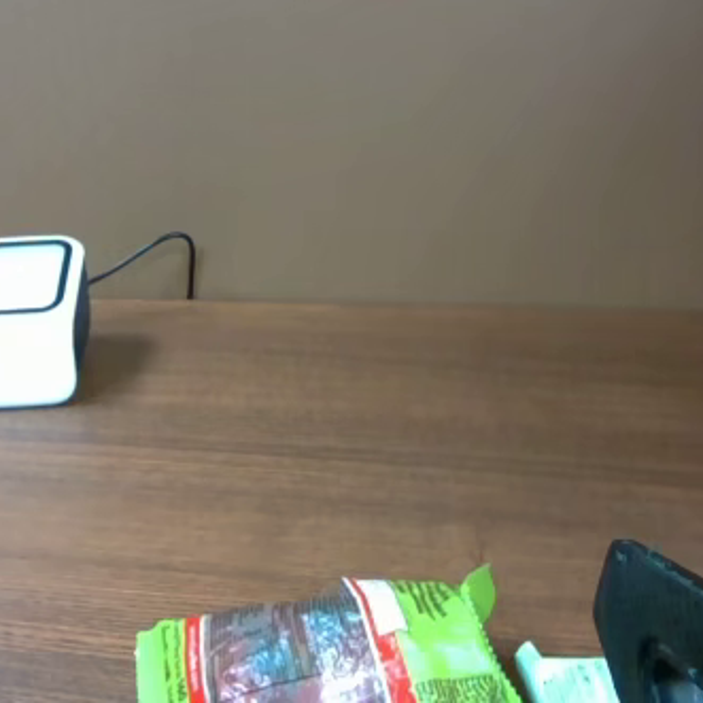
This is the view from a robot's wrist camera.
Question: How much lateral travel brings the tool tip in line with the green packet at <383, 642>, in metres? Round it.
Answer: 0.04 meters to the right

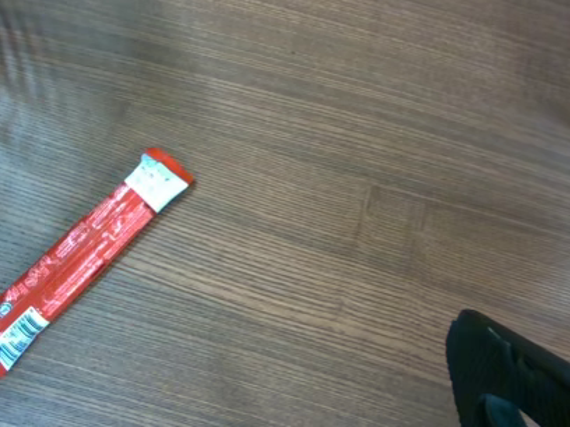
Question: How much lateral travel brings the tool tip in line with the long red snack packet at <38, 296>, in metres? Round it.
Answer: 0.10 meters to the left

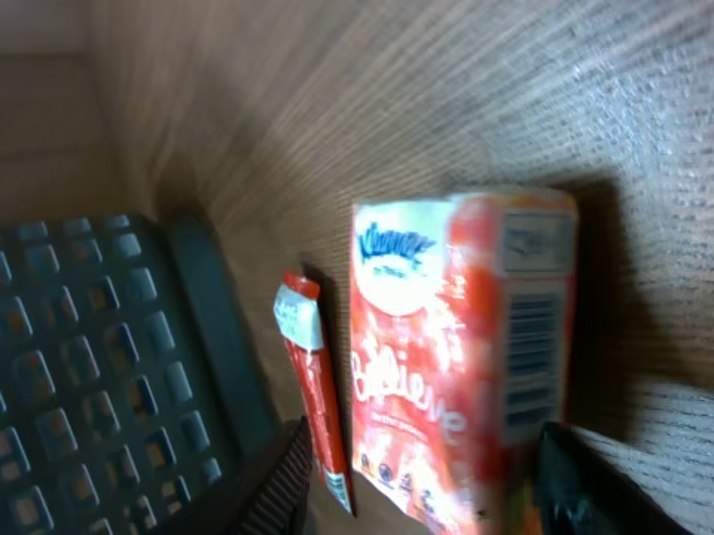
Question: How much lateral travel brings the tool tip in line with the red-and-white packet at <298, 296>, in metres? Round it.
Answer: 0.05 meters to the left

